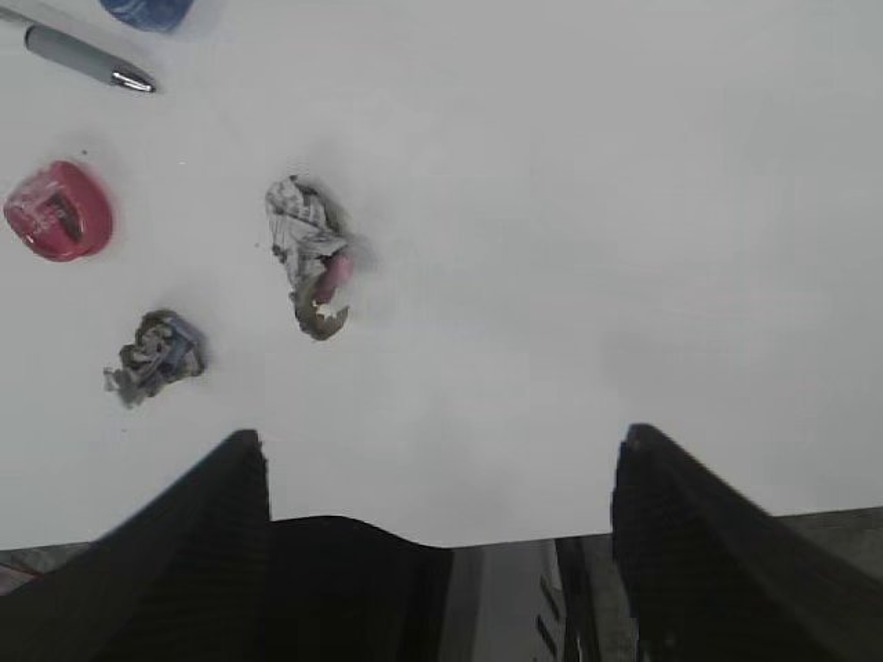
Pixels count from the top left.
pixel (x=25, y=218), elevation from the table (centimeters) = 1.7
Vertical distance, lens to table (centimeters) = 29.2
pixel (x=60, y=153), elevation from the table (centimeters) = 0.0
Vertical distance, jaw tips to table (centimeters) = 18.1
